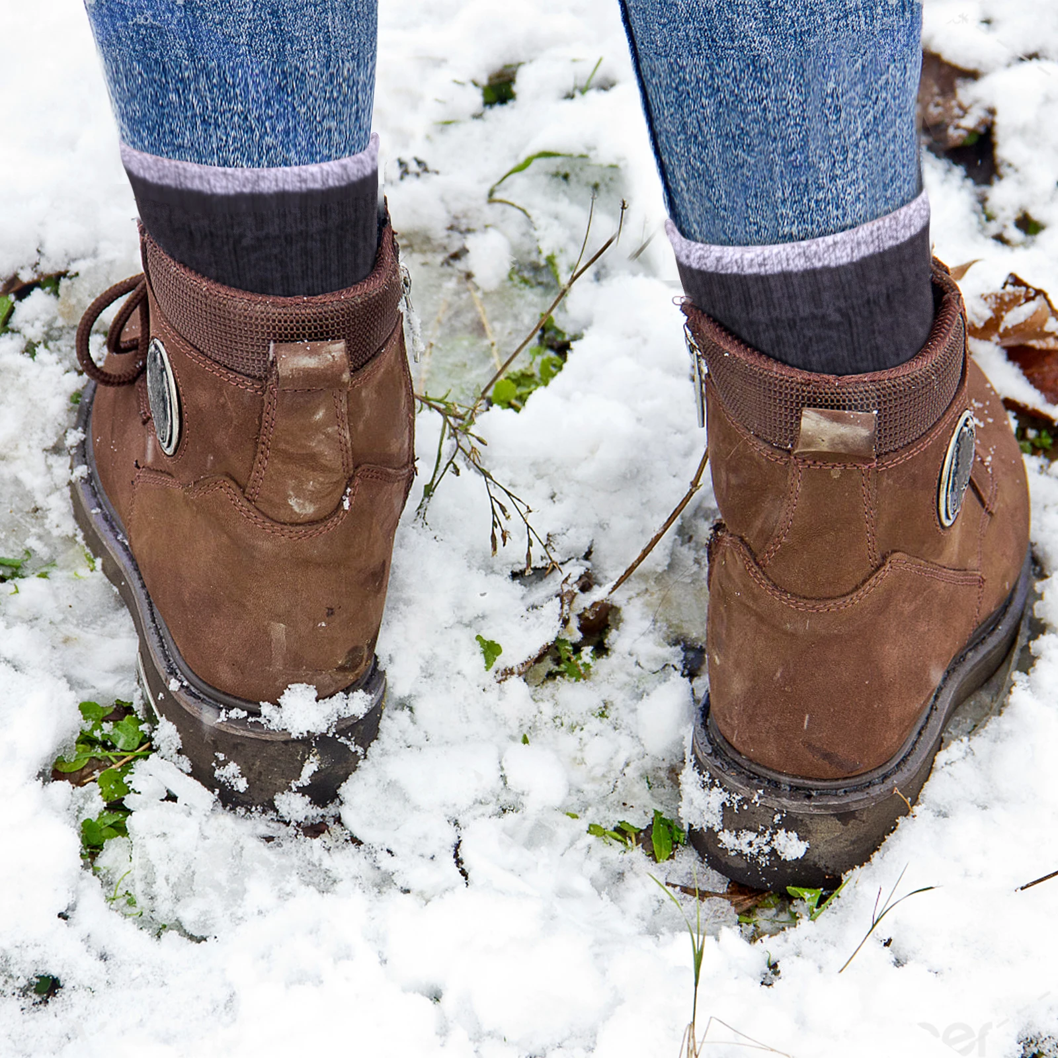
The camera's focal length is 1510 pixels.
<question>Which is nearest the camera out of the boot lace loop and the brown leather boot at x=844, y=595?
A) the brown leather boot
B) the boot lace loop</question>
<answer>A) the brown leather boot</answer>
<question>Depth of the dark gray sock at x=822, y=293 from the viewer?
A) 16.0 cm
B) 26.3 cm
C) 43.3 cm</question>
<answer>C) 43.3 cm</answer>
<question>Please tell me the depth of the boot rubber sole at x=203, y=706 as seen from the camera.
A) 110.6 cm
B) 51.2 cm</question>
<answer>B) 51.2 cm</answer>
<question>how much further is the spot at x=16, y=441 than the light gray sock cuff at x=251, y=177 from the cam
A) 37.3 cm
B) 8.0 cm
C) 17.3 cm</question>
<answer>C) 17.3 cm</answer>
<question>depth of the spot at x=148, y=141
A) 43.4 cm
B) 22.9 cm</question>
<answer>A) 43.4 cm</answer>
